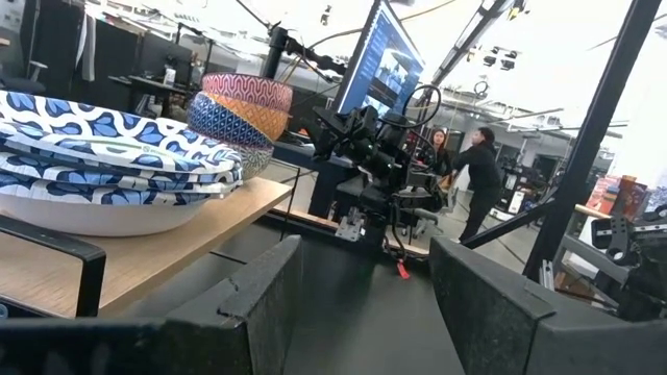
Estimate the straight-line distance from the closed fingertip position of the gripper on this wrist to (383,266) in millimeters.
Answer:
640

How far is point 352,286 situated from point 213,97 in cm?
38.0

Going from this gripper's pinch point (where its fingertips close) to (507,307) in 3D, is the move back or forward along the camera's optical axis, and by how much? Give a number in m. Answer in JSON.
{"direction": "back", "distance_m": 0.044}

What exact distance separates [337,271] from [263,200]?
27.2 cm

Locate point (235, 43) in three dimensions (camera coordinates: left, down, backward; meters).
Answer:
(1.232, -1.799, -4.084)

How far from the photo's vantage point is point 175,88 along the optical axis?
11.627 feet

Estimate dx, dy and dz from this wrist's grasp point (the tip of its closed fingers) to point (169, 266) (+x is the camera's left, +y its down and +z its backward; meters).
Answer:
(0.116, 0.028, -0.103)

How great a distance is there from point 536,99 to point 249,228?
4380mm

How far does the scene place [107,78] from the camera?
11.739 ft

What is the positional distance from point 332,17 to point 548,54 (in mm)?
2556

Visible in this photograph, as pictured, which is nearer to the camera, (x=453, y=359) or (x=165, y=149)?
(x=165, y=149)

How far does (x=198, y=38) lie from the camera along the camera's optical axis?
401.5 cm

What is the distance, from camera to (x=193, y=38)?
4009mm

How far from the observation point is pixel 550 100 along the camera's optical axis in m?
4.029

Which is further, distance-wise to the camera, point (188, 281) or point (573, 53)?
point (573, 53)

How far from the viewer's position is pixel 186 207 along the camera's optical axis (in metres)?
0.232

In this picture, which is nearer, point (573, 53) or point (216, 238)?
point (216, 238)

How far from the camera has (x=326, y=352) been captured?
0.406 meters

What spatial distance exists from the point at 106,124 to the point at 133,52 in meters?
3.988

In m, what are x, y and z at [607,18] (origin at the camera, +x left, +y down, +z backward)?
(-2.991, -1.912, -3.692)

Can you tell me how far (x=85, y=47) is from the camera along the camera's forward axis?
11.549 ft

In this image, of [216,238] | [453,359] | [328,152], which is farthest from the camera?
[328,152]

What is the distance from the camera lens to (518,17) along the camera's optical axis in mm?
3862

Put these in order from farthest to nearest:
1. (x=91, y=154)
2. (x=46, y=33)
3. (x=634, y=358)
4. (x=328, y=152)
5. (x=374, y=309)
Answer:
(x=46, y=33), (x=328, y=152), (x=374, y=309), (x=91, y=154), (x=634, y=358)

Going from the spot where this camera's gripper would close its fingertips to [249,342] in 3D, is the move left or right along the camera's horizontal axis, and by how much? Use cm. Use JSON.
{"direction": "left", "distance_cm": 2.6}

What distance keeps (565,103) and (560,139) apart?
42.6 cm

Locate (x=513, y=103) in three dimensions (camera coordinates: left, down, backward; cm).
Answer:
(-215.8, -106.8, -409.2)
